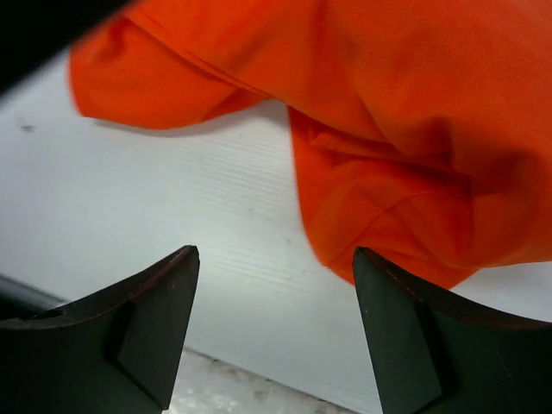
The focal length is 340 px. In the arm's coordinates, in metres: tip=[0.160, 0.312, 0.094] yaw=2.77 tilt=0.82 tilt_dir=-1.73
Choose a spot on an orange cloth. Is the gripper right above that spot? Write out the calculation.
Orange cloth: at (418, 99)
Where the gripper would land: (303, 227)
Offset right in the image ≈ 0.059 m
Offset up in the image ≈ 0.062 m
Image right, in the arm's axes = (cos(yaw), sin(yaw)) = (cos(2.77), sin(2.77)) = (-0.932, 0.363)
Image up, in the arm's axes = (-sin(yaw), cos(yaw)) = (-0.363, -0.932)
Move = offset right × image right + offset up × image up = 0.059 × (-0.932, 0.363) + 0.062 × (-0.363, -0.932) = (-0.077, -0.036) m
Target = tip + move = (0.160, 0.312) + (-0.077, -0.036) = (0.083, 0.276) m
Length of the move = √((-0.077)² + (-0.036)²) = 0.085 m
Lined up (within 0.02 m)? 0.085 ≥ 0.02, so no
